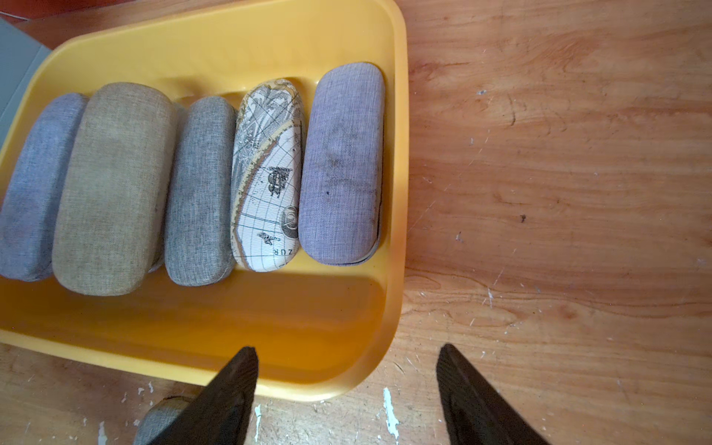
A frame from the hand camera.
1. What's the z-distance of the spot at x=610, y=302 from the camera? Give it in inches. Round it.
6 inches
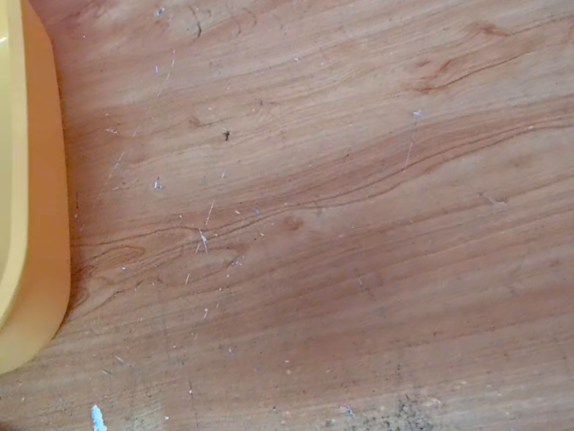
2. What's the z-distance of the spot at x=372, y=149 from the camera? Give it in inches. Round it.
10 inches
